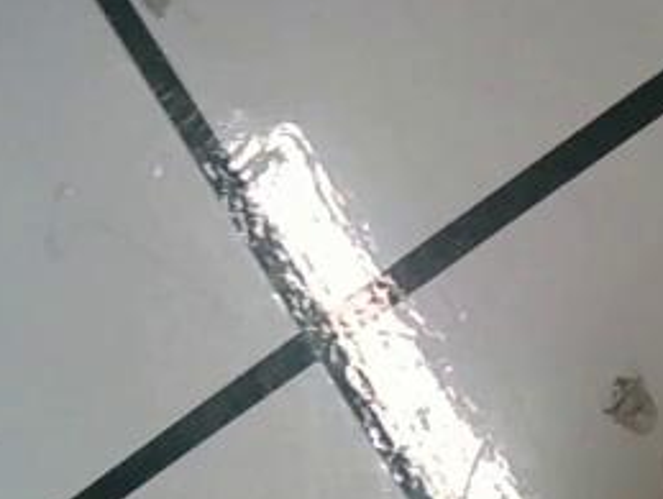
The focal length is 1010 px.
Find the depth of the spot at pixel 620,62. 10.5 cm
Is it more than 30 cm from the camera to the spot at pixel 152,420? No
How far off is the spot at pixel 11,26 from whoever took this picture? 13.8 cm
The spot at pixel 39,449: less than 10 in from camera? Yes
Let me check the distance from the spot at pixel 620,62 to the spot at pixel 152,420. 7.2 cm
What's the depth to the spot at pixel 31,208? 13.8 cm
